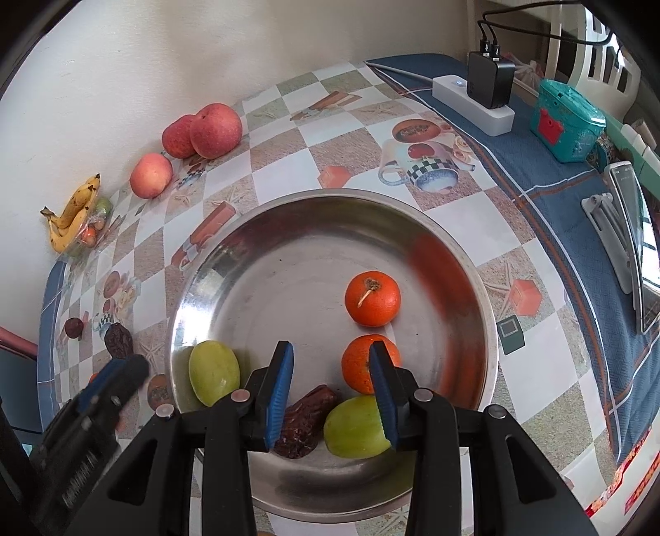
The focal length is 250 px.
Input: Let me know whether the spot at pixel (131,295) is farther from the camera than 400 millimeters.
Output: No.
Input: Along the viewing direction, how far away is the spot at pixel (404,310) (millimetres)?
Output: 170 millimeters.
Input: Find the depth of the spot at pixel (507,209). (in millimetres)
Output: 173 millimeters.
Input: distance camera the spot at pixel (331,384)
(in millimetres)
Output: 164 millimeters.
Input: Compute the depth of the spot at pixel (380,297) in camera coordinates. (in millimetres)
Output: 147 millimeters.
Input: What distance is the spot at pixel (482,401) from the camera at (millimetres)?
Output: 108 millimeters.
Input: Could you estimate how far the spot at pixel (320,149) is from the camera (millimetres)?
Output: 237 millimeters.
